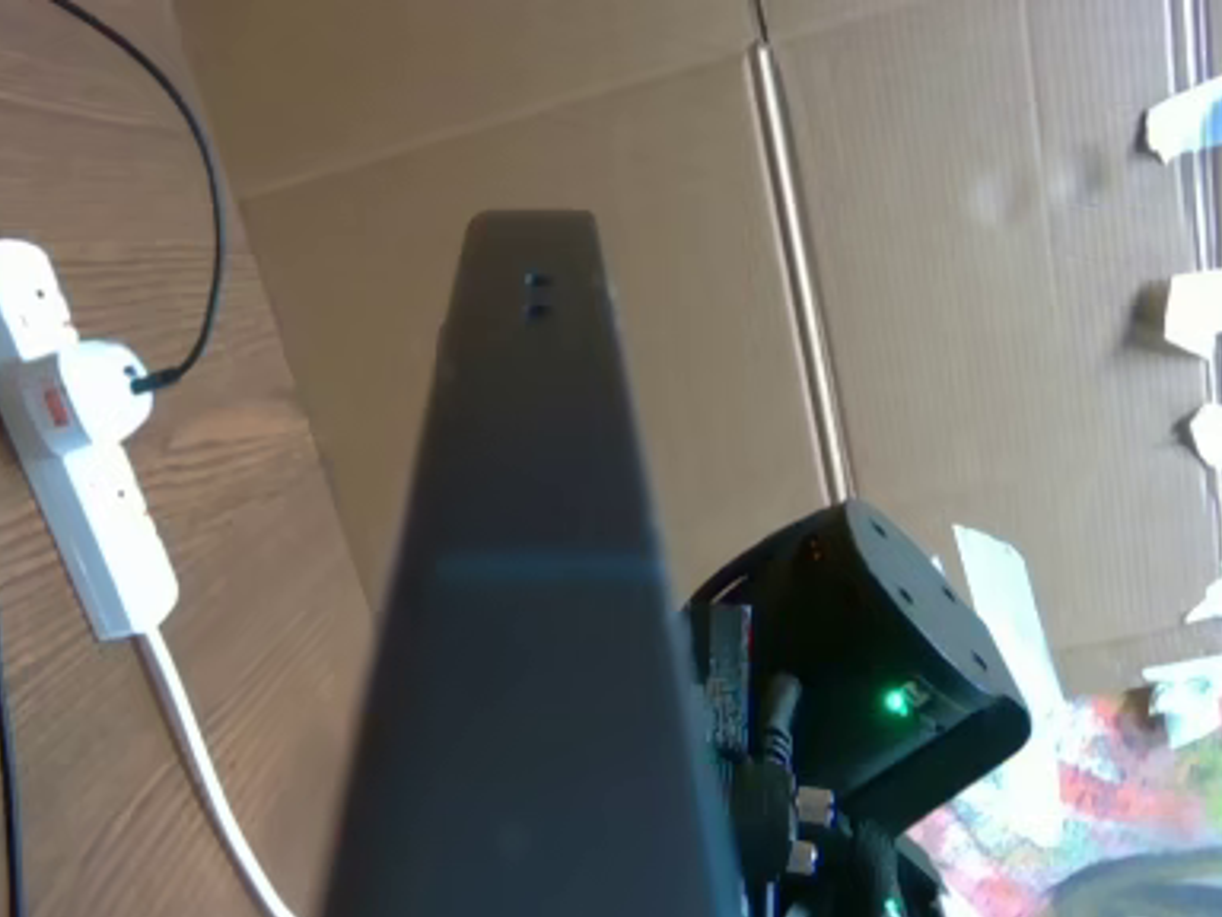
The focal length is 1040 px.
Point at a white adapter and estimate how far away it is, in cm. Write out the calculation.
Position in the image: (62, 380)
Endpoints: (6, 240), (166, 611)
Size in pixels = √((166 − 6)² + (611 − 240)²) = 404 px
Actual size ≈ 20.3 cm
Depth = focal length × actual size ÷ size in pixels = 1040 × 20.3 ÷ 404 = 52.3 cm
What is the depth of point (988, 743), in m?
0.242
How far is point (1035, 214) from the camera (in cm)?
82.7
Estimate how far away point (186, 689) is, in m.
0.622
